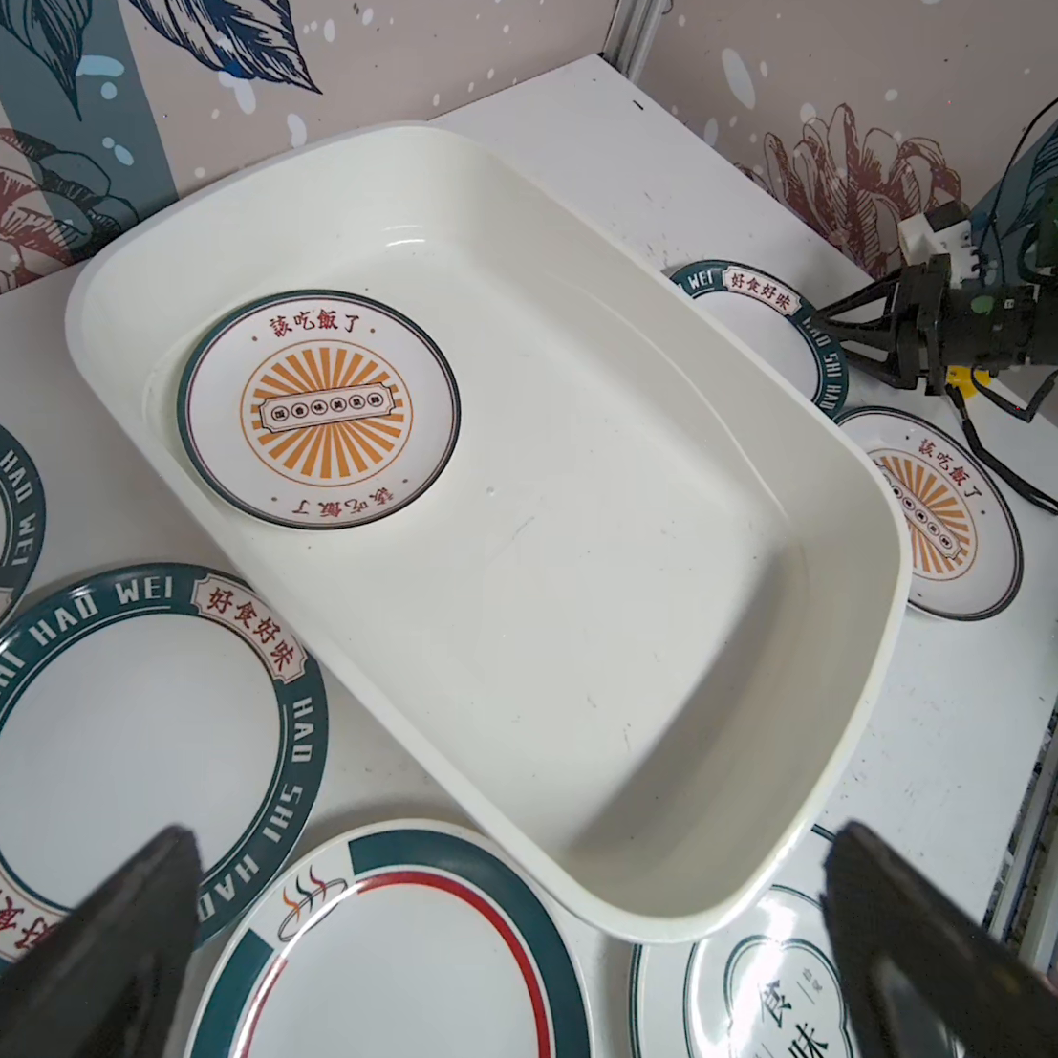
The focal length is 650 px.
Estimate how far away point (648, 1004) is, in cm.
32.1
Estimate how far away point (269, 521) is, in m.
0.378
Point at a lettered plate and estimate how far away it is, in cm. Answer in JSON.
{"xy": [397, 958], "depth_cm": 30.9}
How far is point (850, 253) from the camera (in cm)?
74.8
